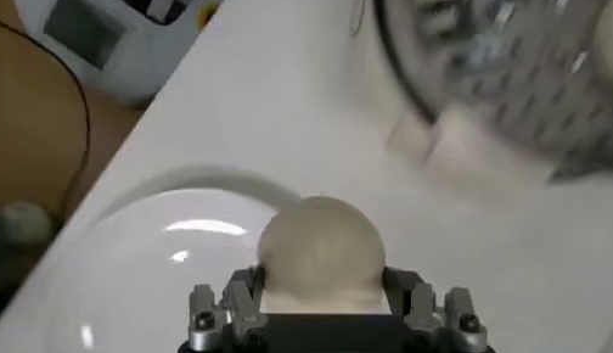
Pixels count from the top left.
How far does the camera sit from point <245, 87>? (Unit: meters) Answer in JSON.
=> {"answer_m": 0.443}
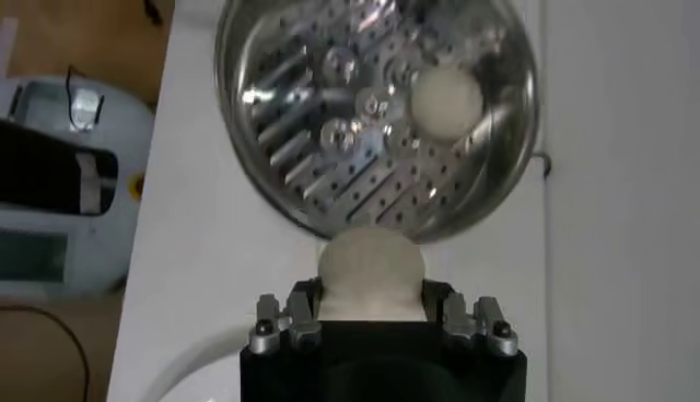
How far does the camera sit from point <327, 184>? (Unit: meters) Answer in JSON.
=> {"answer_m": 0.356}
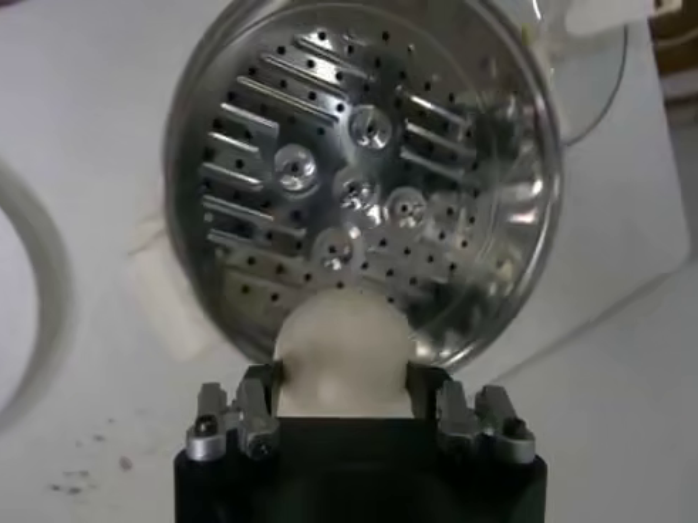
How far does the camera sit from the perforated basket at pixel <360, 171>? (Unit: meters) Answer in JSON.
=> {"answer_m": 0.378}
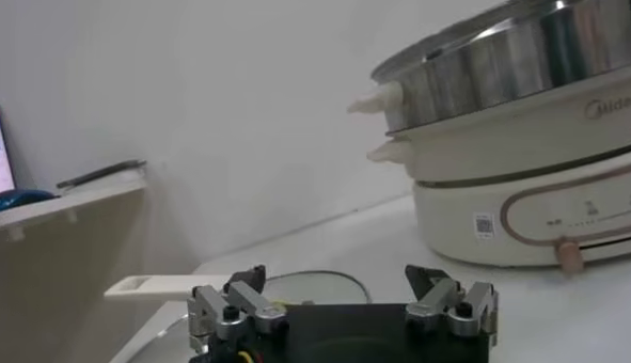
How far does the camera sit from the steamer wall at pixel <530, 52>? (Unit: meters) Answer in JSON.
=> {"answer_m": 0.262}
